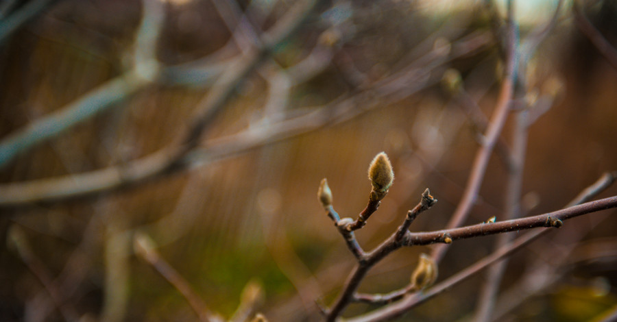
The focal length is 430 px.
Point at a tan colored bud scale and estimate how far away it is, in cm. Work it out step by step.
Pixel: (381, 172)
Opposite edges: (380, 152), (382, 192)
Apparent span = sqrt((382 - 380)^2 + (192 - 152)^2) = 40 px
True span: about 1.4 cm
Distance = focal length * true span / apparent span = 430 * 1.4 / 40 = 15.1 cm
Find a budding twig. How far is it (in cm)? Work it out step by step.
Pixel: (378, 190)
Opposite edges: (358, 229), (387, 155)
Apparent span = sqrt((387 - 358)^2 + (229 - 155)^2) = 79 px
True span: about 2.8 cm
Distance = focal length * true span / apparent span = 430 * 2.8 / 79 = 15.2 cm
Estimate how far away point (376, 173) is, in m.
0.153
